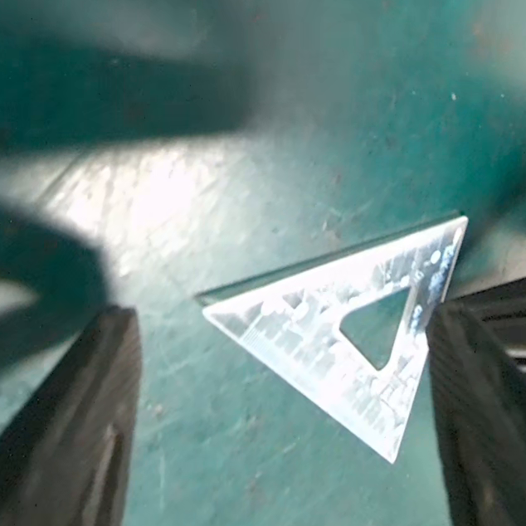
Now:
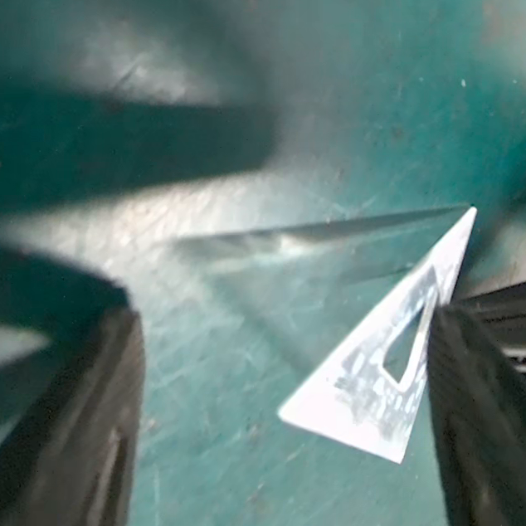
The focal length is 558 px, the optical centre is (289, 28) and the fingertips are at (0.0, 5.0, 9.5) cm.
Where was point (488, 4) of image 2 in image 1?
[477, 23]
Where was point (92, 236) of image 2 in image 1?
[111, 231]
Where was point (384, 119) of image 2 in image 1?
[379, 129]
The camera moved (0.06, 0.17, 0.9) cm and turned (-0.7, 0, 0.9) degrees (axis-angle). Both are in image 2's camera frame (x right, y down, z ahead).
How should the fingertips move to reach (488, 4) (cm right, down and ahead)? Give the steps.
Match in image 1: (477, 23)
Lens distortion: small
With the camera's turn undone = (477, 23) rotated by (0.7, 0, -0.9) degrees = (477, 13)
Parallax in x = 477 − 488 = -11 px
Pixels from centre = 477 − 289 = 188 px
Depth = (focal length × move right − pixels from centre × move ahead) ÷ parallax = (558 × 0.06 − 188 × 0.9) ÷ (-11) = (33.48 − 169.2) ÷ (-11) = -135.72 ÷ (-11) = 12.3 cm
Right of the camera = (x − centre x) × depth ÷ focal length = (488 − 289) × 12.3 ÷ 558 = 4.4 cm
Down from the camera = (y − centre y) × depth ÷ focal length = (4 − 28) × 12.3 ÷ 558 = -0.5 cm
From the fingertips = (right, down, depth) − fingertips = (4.4, -0.5, 12.3) − (0.0, 5.0, 9.5) = (4.4, -5.5, 2.8) cm
If I closed now, would that point be between the fingertips? no
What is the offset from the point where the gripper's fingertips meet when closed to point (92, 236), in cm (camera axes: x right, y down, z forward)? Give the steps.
Match in image 1: (111, 231)
Lens distortion: small
With the camera's turn undone = (111, 231) rotated by (0.7, 0, -0.9) degrees = (115, 226)
Parallax in x = 115 − 92 = 23 px
Pixels from centre = 115 − 289 = -174 px
Depth = (focal length × move right − pixels from centre × move ahead) ÷ parallax = (558 × 0.06 − (-174) × 0.9) ÷ 23 = (33.48 − (-156.6)) ÷ 23 = 190.08 ÷ 23 = 8.3 cm
Right of the camera ≈ -2.9 cm
Down from the camera ≈ 2.9 cm
From the fingertips = (right, down, depth) − fingertips = (-2.9, 2.9, 8.3) − (0.0, 5.0, 9.5) = (-2.9, -2.1, -1.2) cm
If I closed now, would that point be between the fingertips? no
